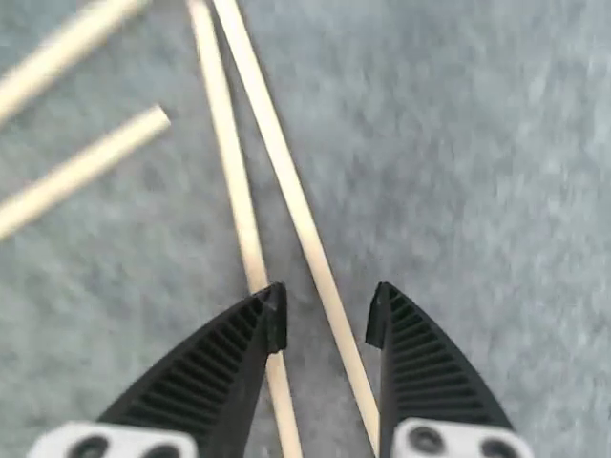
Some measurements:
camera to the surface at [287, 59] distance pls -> 13.8 centimeters.
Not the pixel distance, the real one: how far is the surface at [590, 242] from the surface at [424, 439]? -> 14.4 centimeters.
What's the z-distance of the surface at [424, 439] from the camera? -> 7.5 centimeters.
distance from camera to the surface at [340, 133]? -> 14.4 centimeters.
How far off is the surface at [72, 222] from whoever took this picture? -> 12.1 centimeters.
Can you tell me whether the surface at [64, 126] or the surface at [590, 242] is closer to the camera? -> The surface at [64, 126].
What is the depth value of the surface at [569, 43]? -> 17.0 centimeters.
